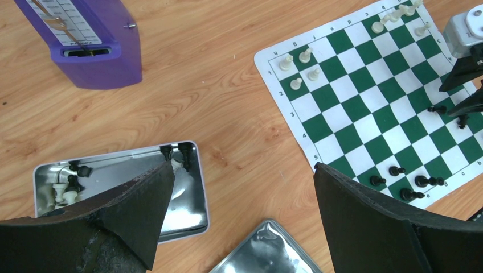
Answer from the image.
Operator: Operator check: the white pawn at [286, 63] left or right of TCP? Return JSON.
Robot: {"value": "right"}
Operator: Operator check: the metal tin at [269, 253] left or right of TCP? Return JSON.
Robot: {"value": "right"}
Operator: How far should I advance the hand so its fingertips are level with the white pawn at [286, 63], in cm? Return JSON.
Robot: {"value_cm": 25.2}
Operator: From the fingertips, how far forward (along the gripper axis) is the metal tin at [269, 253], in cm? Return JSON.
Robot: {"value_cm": 1.0}
